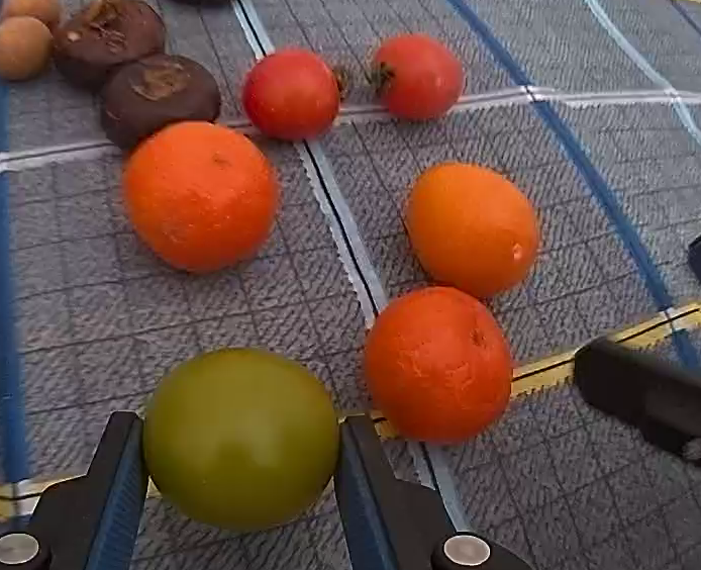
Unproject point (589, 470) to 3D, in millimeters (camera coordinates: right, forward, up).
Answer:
(72, 168, -54)

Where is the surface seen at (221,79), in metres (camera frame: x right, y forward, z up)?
(-0.046, 0.217, 0.076)

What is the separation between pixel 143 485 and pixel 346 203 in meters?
0.115

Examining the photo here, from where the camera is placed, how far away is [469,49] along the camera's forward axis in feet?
0.851

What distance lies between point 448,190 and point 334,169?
4.8cm

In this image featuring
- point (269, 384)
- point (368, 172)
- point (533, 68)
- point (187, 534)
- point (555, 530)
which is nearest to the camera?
point (269, 384)

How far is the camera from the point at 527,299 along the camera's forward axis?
194 mm

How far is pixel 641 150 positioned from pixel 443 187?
0.455 ft

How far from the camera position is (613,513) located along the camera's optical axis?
16.2cm

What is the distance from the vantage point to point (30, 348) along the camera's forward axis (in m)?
0.147

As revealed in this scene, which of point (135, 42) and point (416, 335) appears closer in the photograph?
point (416, 335)

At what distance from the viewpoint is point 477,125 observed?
0.761ft

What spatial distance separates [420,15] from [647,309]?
16.3 cm

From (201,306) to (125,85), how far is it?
73 millimetres

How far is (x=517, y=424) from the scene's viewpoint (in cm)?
17.1

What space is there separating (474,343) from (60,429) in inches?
4.07

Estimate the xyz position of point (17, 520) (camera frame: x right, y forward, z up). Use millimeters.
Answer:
(-77, 125, -58)

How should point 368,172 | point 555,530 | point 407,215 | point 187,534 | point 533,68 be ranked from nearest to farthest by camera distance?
point 187,534 → point 555,530 → point 407,215 → point 368,172 → point 533,68

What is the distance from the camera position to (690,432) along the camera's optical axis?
0.112 m

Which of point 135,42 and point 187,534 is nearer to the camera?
point 187,534

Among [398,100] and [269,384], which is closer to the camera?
[269,384]

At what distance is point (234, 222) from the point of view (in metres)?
0.154

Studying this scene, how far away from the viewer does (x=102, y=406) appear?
14.5 cm
